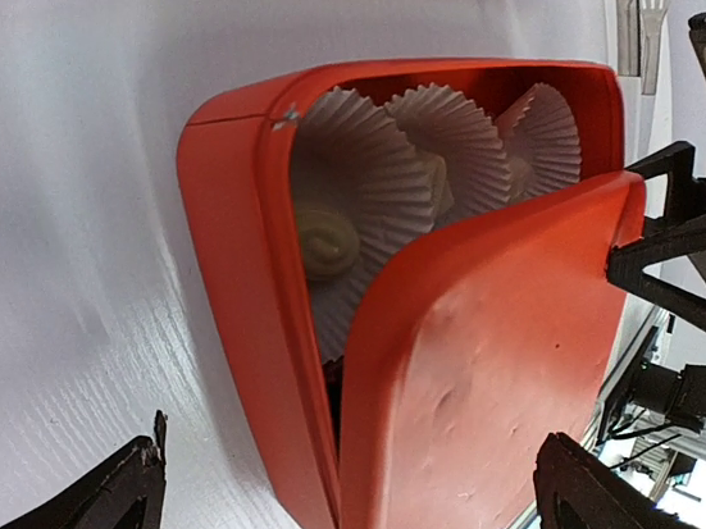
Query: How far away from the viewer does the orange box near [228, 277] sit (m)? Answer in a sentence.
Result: Along the camera's viewing axis, the orange box near [228, 277] is 0.108 metres out.
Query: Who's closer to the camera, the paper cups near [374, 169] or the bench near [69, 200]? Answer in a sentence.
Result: Depth-wise, of the paper cups near [374, 169] and the bench near [69, 200], the nearer is the bench.
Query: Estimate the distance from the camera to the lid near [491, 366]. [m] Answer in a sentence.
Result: As far as I can tell, the lid near [491, 366] is 0.111 metres from the camera.
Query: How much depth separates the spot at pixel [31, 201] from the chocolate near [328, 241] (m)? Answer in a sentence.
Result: Relative to the camera, the chocolate near [328, 241] is deeper than the spot at pixel [31, 201] by 0.045 metres.
